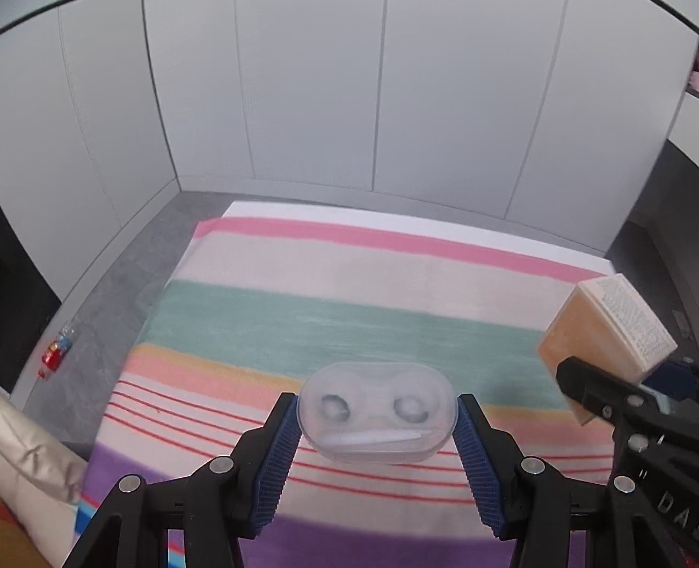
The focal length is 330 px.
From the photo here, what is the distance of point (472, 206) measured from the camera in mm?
1045

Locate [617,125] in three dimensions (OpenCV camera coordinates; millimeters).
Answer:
(764, -498, 646)

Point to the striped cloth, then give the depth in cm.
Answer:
(322,320), 29.1 cm

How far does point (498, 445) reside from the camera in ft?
0.253

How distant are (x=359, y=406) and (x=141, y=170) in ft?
4.512

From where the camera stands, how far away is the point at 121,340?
0.810 metres

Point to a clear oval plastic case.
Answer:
[375, 412]

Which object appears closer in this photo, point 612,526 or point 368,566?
point 612,526

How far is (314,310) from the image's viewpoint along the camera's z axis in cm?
29.8

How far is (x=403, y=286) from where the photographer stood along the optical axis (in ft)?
1.046

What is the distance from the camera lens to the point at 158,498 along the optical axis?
0.060 metres

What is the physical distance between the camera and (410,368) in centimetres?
12.5

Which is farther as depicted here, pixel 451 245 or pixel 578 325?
pixel 451 245

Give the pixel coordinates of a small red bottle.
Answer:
(55,355)

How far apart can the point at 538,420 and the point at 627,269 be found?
1307 millimetres

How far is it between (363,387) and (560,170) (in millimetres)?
1043

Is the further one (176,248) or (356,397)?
(176,248)

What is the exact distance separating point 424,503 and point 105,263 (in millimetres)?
1294

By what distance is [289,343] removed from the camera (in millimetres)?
275

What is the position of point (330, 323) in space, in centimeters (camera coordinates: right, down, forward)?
(-1.6, 3.5, 28.9)
